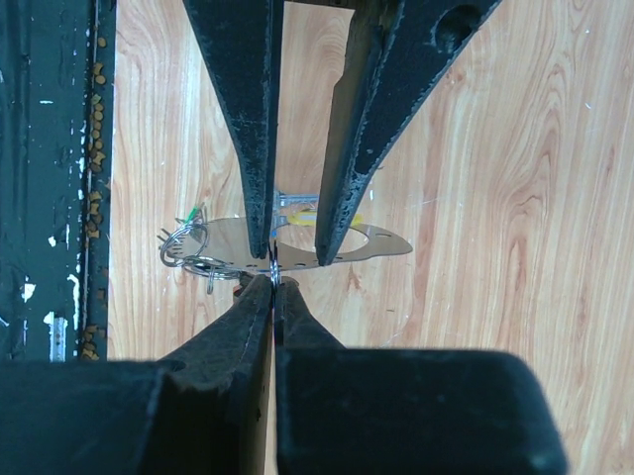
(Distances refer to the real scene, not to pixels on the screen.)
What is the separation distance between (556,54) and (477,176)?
5.00 inches

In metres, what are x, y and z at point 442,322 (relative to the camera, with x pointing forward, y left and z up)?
(0.400, -0.115, -0.078)

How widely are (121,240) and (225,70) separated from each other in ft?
0.929

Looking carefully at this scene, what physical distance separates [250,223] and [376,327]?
0.290 meters

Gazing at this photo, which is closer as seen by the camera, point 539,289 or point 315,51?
point 315,51

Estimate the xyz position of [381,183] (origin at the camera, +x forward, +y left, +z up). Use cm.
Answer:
(36.7, -5.5, 4.6)

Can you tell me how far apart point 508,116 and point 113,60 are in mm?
332

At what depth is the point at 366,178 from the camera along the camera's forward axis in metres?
0.105

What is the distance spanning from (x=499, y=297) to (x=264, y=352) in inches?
14.40

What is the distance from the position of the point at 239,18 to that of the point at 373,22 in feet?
0.083

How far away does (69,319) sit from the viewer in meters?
0.329

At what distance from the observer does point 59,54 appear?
11.78 inches

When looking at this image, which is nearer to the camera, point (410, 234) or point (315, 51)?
point (315, 51)

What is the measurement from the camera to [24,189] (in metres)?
0.306

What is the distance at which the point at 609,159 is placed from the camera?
0.412 metres

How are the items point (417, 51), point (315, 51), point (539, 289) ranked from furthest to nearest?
point (539, 289) → point (315, 51) → point (417, 51)

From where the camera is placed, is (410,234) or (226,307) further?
(410,234)

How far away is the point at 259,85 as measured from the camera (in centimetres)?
8.6

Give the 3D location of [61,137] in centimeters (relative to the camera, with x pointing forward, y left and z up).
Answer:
(30.8, 19.3, 7.6)

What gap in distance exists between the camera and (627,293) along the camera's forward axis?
17.30 inches

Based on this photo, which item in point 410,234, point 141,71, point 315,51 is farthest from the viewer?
point 410,234

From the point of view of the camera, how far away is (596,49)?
39.2 cm

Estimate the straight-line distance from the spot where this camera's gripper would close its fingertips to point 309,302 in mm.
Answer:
224

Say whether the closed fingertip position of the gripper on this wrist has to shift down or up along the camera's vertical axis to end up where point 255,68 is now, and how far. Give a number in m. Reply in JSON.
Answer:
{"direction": "up", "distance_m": 0.051}

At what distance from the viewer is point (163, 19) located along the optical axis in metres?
0.311

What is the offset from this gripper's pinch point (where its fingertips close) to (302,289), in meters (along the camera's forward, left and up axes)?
(0.218, -0.002, -0.028)

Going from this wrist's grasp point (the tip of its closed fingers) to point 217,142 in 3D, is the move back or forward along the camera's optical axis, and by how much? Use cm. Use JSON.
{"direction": "forward", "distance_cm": 18.4}
